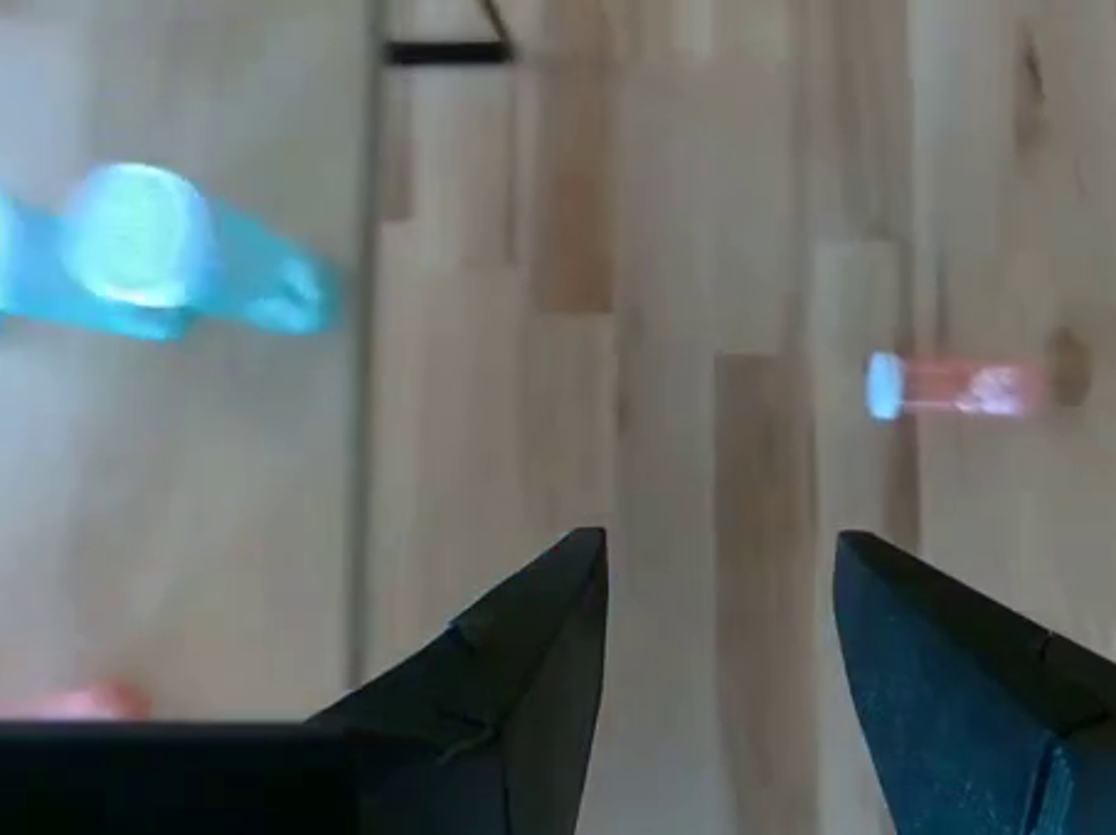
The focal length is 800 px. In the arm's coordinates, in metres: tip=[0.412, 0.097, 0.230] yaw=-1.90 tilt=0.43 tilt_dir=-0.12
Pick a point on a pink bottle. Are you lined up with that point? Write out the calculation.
Pink bottle: at (952, 385)
Going straight down, the gripper lands at: (740, 515)
Offset right in the image ≈ 0.091 m
Offset up in the image ≈ 0.055 m
Image right, in the arm's axes = (cos(yaw), sin(yaw)) = (cos(-1.90), sin(-1.90)) = (-0.323, -0.946)
Image up, in the arm's axes = (-sin(yaw), cos(yaw)) = (0.946, -0.323)
Move = offset right * image right + offset up * image up = 0.091 * (-0.323, -0.946) + 0.055 * (0.946, -0.323) = (0.023, -0.104) m
Goal = tip + move = (0.412, 0.097) + (0.023, -0.104) = (0.435, -0.007) m
Length of the move = sqrt(0.023^2 + (-0.104)^2) = 0.107 m
Lined up (within 0.02 m)? 0.107 >= 0.02, so no
